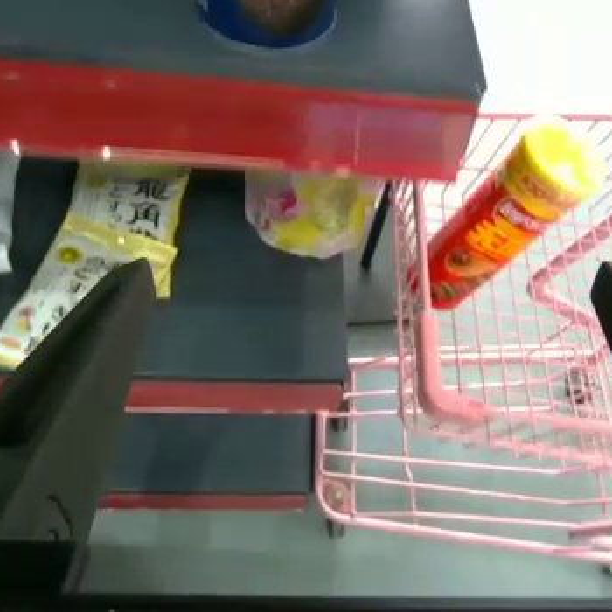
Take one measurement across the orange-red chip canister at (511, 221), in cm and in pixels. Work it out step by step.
True span ≈ 6.1 cm
Edges: (481, 186), (529, 243)
Span in pixels = sqrt((529 - 481)^2 + (243 - 186)^2) = 75 px
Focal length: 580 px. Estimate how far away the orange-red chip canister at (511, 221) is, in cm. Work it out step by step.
Distance = focal length * true span / span in pixels = 580 * 6.1 / 75 = 47.2 cm
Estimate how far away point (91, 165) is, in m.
0.70
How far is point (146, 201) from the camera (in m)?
0.68
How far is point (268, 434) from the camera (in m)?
0.99
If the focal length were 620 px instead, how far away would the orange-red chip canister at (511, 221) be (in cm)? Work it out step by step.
Distance = focal length * true span / span in pixels = 620 * 6.1 / 75 = 50.4 cm
